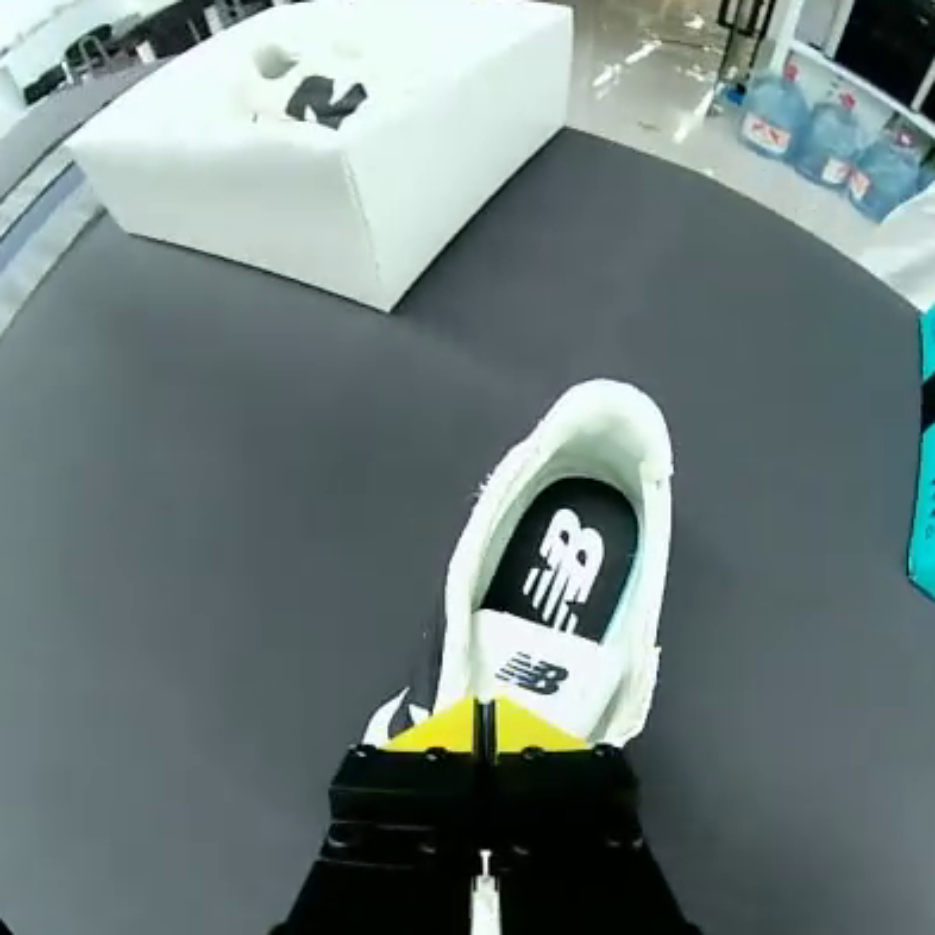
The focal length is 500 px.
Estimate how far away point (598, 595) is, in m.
0.22
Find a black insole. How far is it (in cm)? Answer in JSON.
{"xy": [565, 565], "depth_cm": 22.7}
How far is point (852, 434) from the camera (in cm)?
29.3
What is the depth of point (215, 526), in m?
0.28
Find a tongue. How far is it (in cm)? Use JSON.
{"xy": [550, 672], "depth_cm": 13.8}
